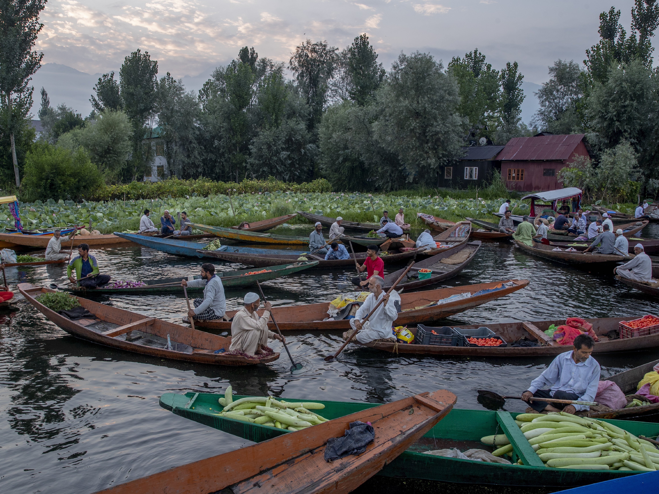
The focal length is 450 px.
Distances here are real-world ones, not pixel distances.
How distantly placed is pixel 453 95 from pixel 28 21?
28.7 meters

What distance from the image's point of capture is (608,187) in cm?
2928

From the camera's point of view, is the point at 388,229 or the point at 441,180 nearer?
the point at 388,229

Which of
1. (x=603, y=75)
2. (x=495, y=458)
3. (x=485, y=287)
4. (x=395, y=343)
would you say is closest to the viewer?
(x=495, y=458)

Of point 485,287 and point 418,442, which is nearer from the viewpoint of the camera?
point 418,442

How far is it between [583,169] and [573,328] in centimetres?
2576

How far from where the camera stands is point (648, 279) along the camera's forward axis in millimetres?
11628

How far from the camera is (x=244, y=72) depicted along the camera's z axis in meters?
45.1

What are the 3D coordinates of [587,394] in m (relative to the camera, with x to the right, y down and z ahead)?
(3.09, 1.76, 5.43)

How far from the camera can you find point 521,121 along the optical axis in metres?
60.0

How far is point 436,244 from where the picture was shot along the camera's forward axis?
1612cm

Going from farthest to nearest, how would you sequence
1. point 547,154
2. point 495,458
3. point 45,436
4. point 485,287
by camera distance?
1. point 547,154
2. point 485,287
3. point 45,436
4. point 495,458

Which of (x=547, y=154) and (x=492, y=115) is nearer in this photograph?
(x=547, y=154)

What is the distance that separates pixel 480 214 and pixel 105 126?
1144 inches

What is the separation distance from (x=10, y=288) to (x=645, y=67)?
42.0 meters

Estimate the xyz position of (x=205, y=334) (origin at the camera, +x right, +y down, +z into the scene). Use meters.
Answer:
(-2.16, 1.52, 7.84)

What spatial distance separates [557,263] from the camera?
1610cm

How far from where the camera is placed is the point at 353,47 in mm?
45988

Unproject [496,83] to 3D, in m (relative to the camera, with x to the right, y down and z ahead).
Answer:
(19.23, -18.89, 52.31)

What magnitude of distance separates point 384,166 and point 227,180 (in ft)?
60.7

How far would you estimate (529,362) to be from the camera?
792cm

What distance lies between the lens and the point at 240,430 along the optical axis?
484 centimetres

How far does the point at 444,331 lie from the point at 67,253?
13.8m
